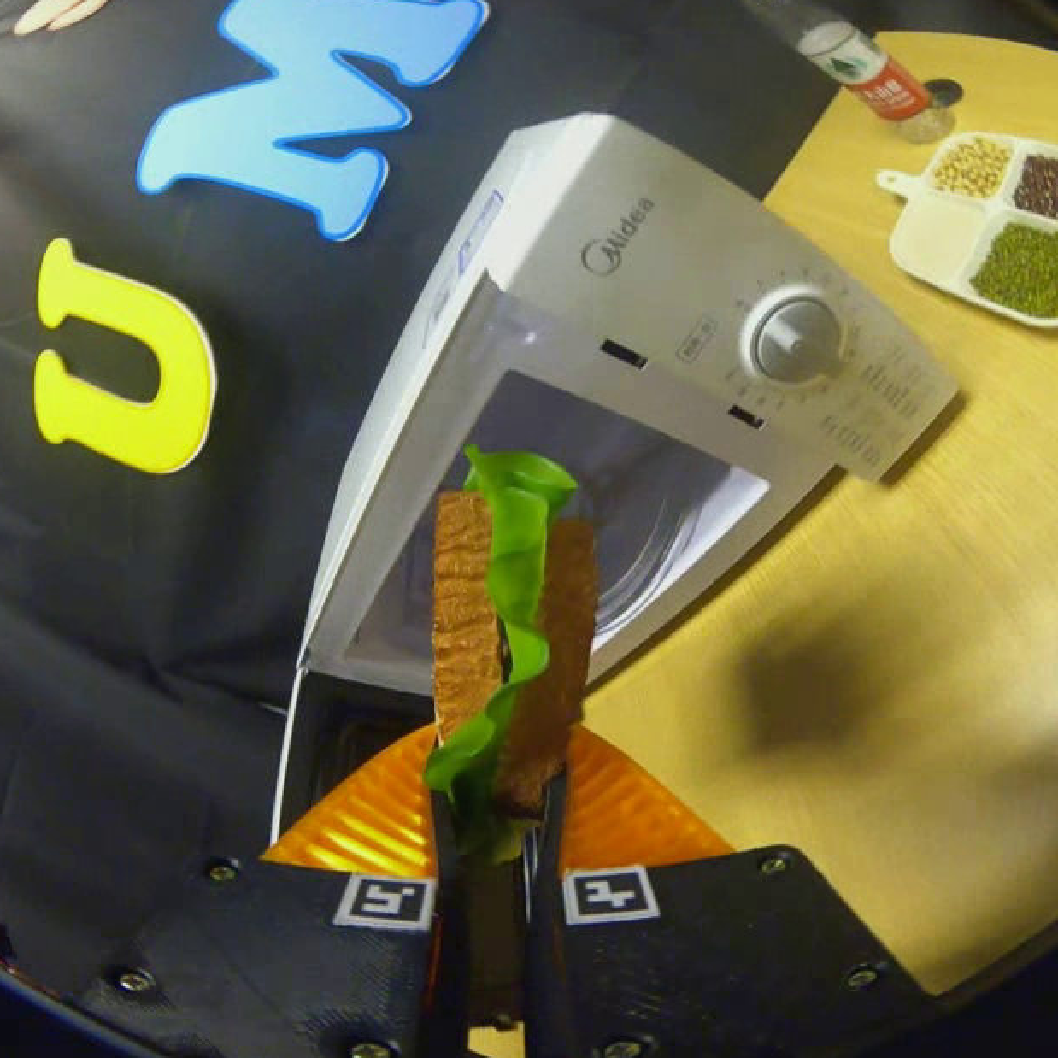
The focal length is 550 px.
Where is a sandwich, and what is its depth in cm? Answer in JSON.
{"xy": [510, 547], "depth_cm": 11.4}
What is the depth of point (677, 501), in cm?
34.5
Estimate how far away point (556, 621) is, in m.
0.117
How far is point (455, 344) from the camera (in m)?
0.205
